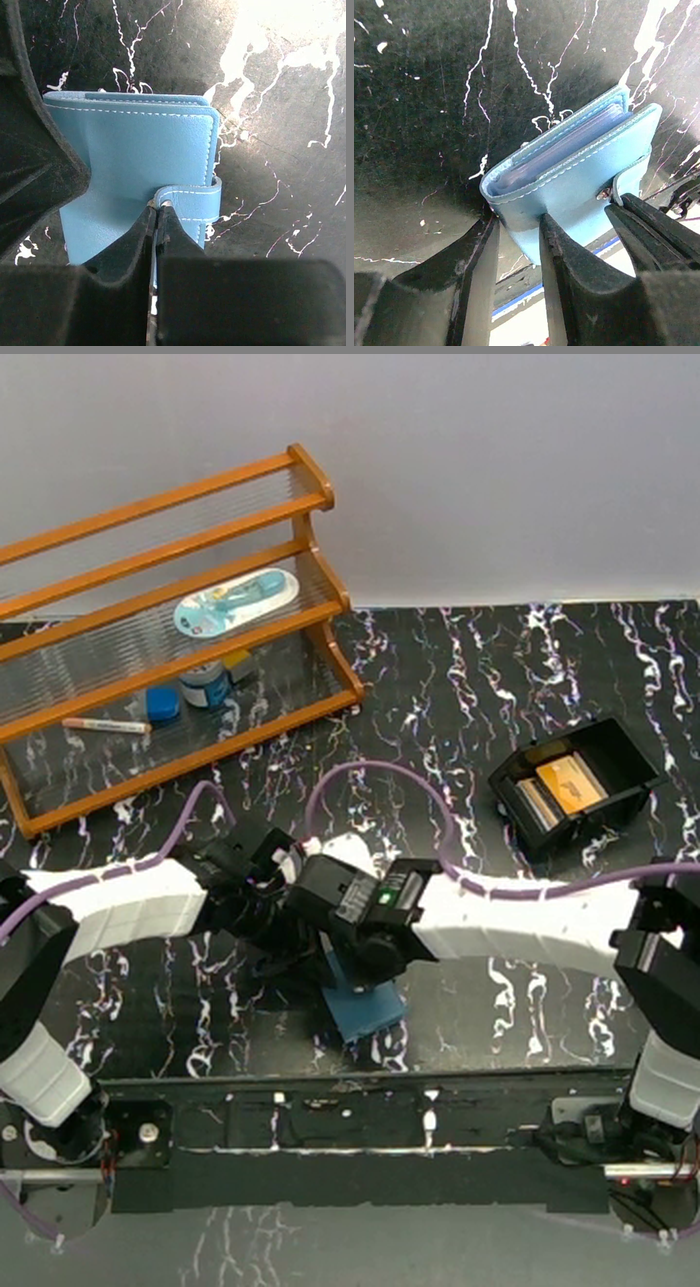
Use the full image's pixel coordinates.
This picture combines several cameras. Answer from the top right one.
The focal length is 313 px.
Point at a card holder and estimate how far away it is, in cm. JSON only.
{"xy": [567, 173], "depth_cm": 12.1}
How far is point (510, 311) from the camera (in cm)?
30.7
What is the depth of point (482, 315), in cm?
9.4
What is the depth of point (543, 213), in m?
0.14
